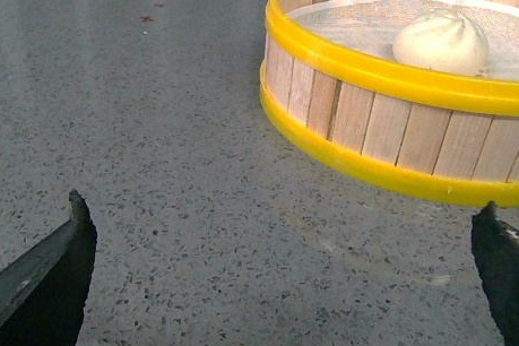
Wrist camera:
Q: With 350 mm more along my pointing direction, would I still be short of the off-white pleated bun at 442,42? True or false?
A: False.
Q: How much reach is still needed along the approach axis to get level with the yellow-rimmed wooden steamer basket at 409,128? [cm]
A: 10.9
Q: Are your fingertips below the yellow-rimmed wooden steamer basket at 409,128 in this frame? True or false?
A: True.
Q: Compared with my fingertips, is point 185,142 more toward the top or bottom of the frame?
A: Top.
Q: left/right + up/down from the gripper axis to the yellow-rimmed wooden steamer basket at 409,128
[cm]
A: right: 7.2; down: 3.6
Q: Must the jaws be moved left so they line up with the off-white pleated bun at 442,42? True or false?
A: False.
